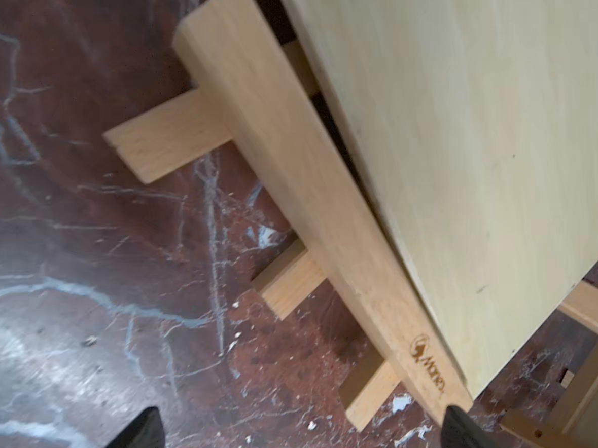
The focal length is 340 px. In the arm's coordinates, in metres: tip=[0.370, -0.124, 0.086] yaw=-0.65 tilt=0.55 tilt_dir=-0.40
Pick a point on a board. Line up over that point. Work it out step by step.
Board: at (525, 63)
Going straight down, the gripper lands at: (219, 299)
Error right in the picture ≈ 0.115 m
Error up in the picture ≈ 0.092 m
Picture right, in the arm's axes = (cos(yaw), sin(yaw)) = (cos(-0.65), sin(-0.65)) = (0.796, -0.605)
Picture up, in the arm's axes = (-sin(yaw), cos(yaw)) = (0.605, 0.796)
Move = error right * picture right + error up * picture up = 0.115 * (0.796, -0.605) + 0.092 * (0.605, 0.796) = (0.147, 0.004) m
New position = tip + move = (0.370, -0.124) + (0.147, 0.004) = (0.517, -0.120) m
Length of the move = sqrt(0.147^2 + 0.004^2) = 0.147 m
Already lined up (within 0.02 m)? 0.147 >= 0.02, so no
